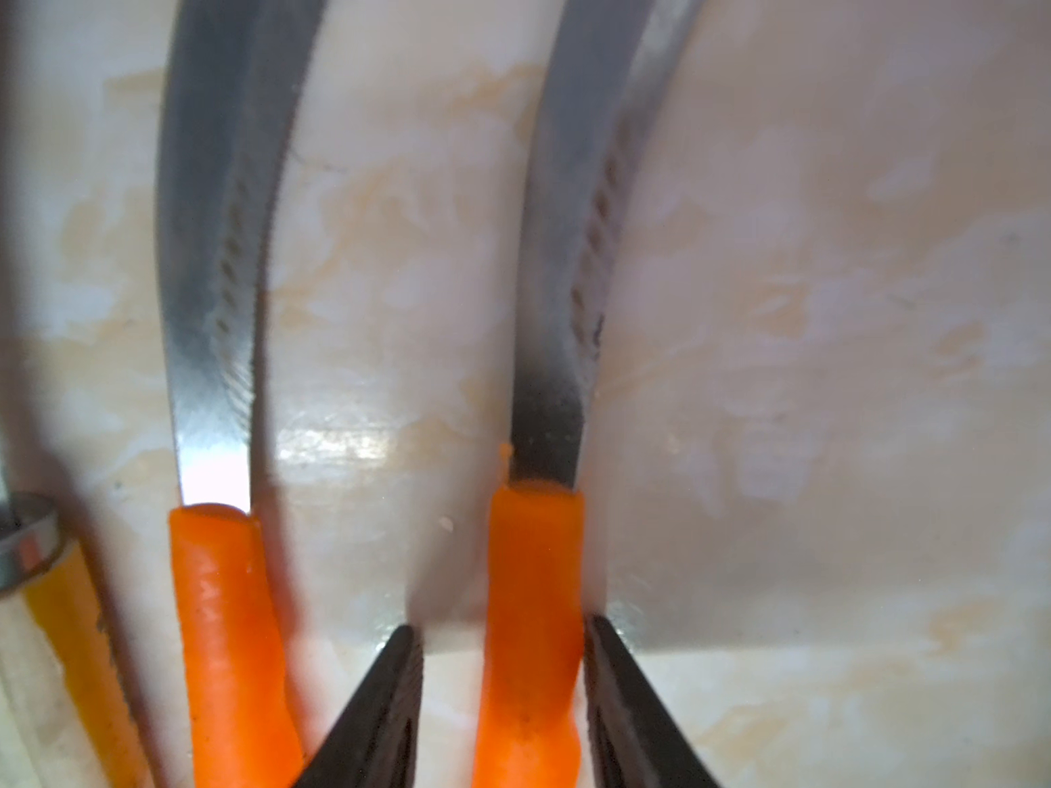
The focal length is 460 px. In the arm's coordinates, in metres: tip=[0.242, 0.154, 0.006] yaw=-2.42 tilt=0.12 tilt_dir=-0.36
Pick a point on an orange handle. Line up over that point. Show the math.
Orange handle: pixel (249, 759)
Where the gripper would land: (505, 652)
Gap right in the image: about -0.052 m
Gap up in the image: about -0.018 m
Image right, in the arm's axes = (cos(yaw), sin(yaw)) = (cos(-2.42), sin(-2.42)) = (-0.751, -0.661)
Image up, in the arm's axes = (-sin(yaw), cos(yaw)) = (0.661, -0.751)
Move = gap right * image right + gap up * image up = -0.052 * (-0.751, -0.661) + (-0.018) * (0.661, -0.751) = (0.027, 0.048) m
Goal = tip + move = (0.242, 0.154) + (0.027, 0.048) = (0.269, 0.202) m
Distance to move = sqrt(0.027^2 + 0.048^2) = 0.055 m
Already lined up (within 0.02 m)? 0.055 >= 0.02, so no
